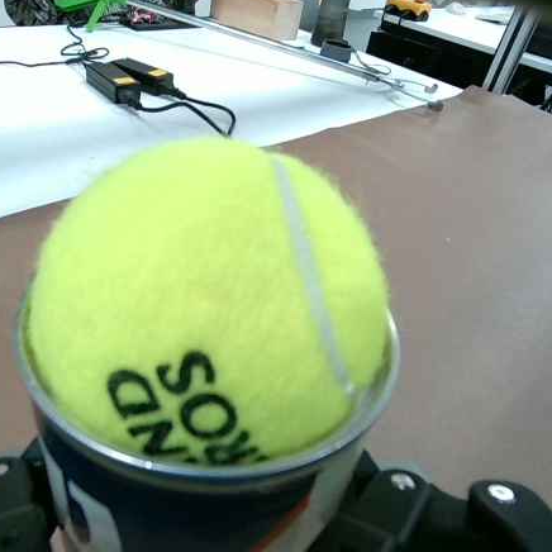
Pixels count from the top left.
Q1. The tennis ball: how wide, in metres? Use a full sentence.
A1. The true width of the tennis ball is 0.063 meters.

